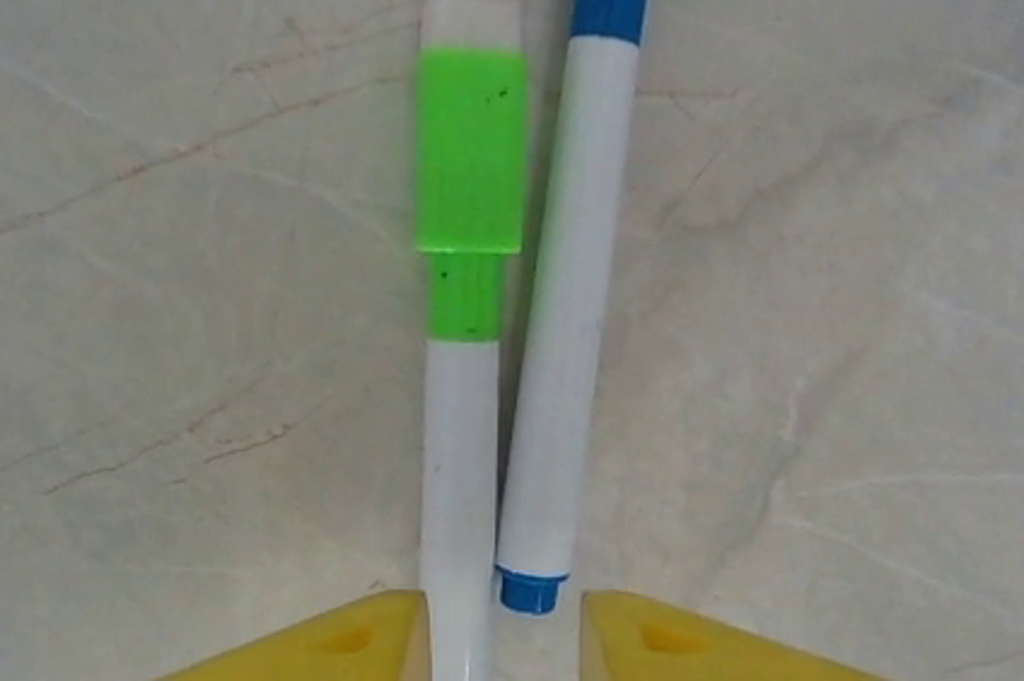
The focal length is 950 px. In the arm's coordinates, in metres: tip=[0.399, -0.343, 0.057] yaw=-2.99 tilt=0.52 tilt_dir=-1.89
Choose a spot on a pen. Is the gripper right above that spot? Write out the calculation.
Pen: pixel (472, 85)
Going straight down, the gripper lands at: (454, 568)
Offset right in the image ≈ 0.002 m
Offset up in the image ≈ 0.058 m
Image right, in the arm's axes = (cos(yaw), sin(yaw)) = (cos(-2.99), sin(-2.99)) = (-0.989, -0.151)
Image up, in the arm's axes = (-sin(yaw), cos(yaw)) = (0.151, -0.989)
Move = offset right * image right + offset up * image up = 0.002 * (-0.989, -0.151) + 0.058 * (0.151, -0.989) = (0.007, -0.058) m
New position = tip + move = (0.399, -0.343) + (0.007, -0.058) = (0.406, -0.401) m
Length of the move = sqrt(0.007^2 + (-0.058)^2) = 0.058 m
Lined up (within 0.02 m)? 0.058 >= 0.02, so no
